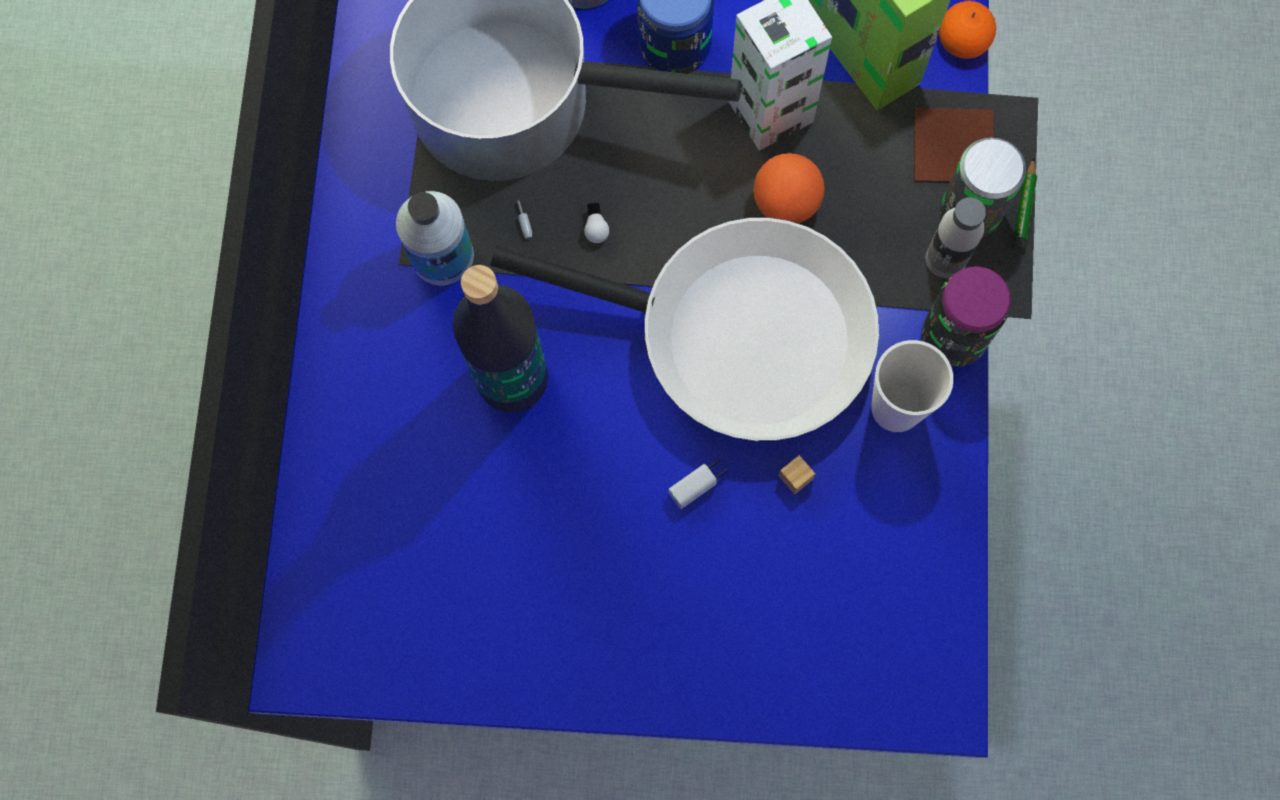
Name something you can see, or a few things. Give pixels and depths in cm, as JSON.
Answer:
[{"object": "charger", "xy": [694, 485], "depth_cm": 153.8}, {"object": "bottle", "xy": [499, 342], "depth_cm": 138.5}]

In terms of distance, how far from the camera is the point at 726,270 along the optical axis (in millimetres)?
1615

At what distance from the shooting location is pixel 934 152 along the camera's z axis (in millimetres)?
1647

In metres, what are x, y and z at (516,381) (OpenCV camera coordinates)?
(-0.121, -0.018, 1.481)

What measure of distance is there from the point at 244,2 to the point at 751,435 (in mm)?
1578

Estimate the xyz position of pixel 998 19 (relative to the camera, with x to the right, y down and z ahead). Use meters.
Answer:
(0.624, -0.662, 2.637)

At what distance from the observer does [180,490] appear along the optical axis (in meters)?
2.440

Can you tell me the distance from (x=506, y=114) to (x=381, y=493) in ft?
1.443

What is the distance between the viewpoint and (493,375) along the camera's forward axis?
1.449m

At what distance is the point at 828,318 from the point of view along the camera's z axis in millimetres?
1599

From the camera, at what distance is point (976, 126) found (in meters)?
1.654

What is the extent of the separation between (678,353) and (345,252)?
0.377 m

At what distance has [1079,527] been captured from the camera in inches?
94.61

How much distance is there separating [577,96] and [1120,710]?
135.1 centimetres

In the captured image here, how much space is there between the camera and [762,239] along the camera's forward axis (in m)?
1.603

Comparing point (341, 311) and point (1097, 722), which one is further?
point (1097, 722)

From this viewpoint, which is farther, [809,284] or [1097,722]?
[1097,722]
